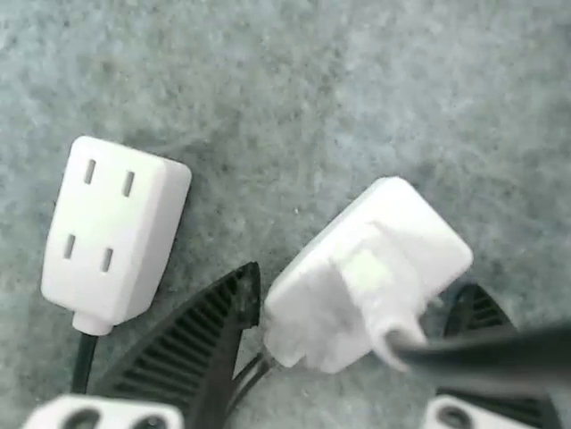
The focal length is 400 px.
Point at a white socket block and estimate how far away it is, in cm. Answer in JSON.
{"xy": [111, 232], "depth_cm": 11.0}
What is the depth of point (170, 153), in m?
0.124
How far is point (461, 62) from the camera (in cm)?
10.6
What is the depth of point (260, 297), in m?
0.124
